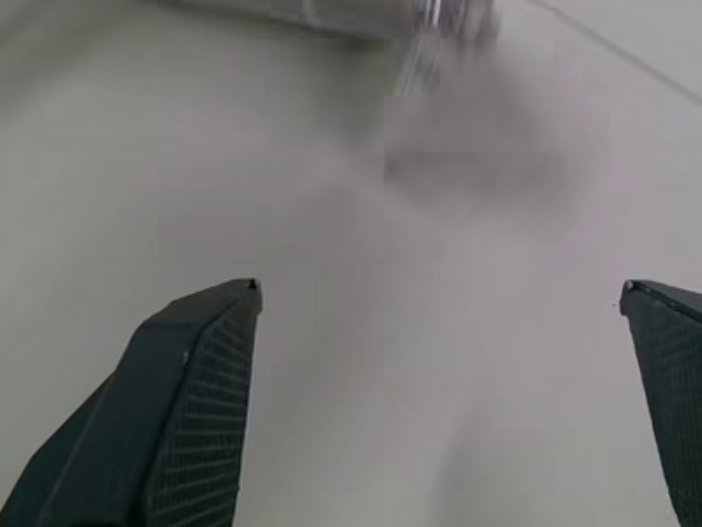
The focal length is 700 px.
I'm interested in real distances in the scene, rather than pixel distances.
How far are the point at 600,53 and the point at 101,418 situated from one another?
220 mm

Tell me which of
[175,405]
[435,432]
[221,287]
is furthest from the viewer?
[435,432]

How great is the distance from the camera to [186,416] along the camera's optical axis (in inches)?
2.73

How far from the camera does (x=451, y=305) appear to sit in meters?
0.175

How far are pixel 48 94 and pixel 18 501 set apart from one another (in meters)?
0.165

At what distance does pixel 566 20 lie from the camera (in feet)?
0.797

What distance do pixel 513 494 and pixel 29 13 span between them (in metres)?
0.193

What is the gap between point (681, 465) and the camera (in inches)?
3.24

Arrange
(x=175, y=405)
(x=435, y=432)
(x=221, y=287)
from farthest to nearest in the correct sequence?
(x=435, y=432) → (x=221, y=287) → (x=175, y=405)

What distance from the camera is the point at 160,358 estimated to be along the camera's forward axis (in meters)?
0.072

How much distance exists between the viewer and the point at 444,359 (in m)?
0.165

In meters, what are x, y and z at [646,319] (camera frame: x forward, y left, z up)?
(0.093, -0.040, -0.008)

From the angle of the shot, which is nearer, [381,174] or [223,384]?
[223,384]

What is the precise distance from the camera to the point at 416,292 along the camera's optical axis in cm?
17.7

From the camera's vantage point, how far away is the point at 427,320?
172 millimetres

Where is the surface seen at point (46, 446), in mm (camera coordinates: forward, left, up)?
(65, 28, -17)

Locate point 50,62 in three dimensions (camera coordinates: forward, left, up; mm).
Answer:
(204, 88, 59)

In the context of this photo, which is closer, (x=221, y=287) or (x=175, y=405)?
(x=175, y=405)

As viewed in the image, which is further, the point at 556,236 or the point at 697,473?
the point at 556,236

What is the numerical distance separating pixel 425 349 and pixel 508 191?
5.9cm

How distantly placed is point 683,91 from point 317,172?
5.15 inches

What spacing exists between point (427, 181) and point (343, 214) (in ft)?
0.090

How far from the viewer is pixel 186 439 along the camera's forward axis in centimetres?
6.9
